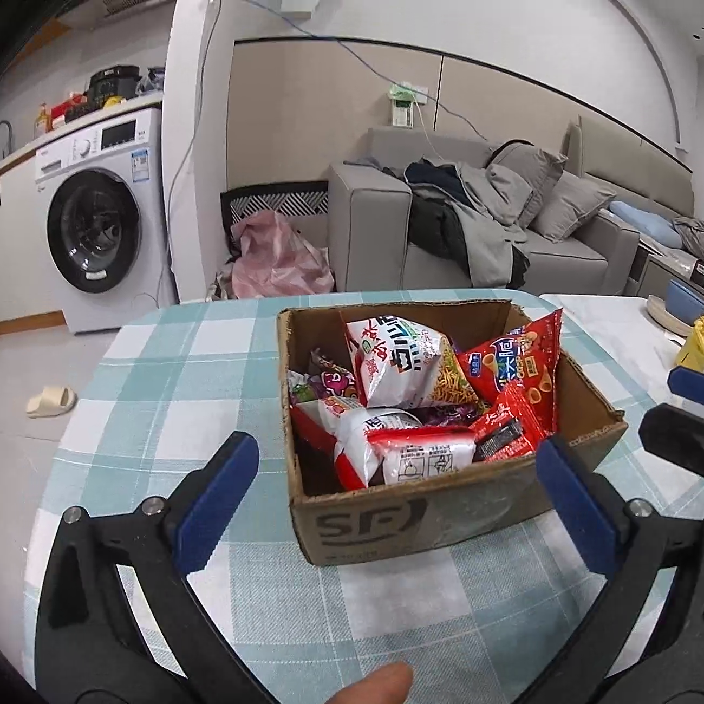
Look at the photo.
Please report the distance between the lens and the cardboard box at column 341, row 526. Reply in plain English.
I'd say 6.4 in.
I'm about to grab the white noodle-snack bag at column 404, row 365. How wide is it? Reply in plain English.
Approximately 3.3 in.
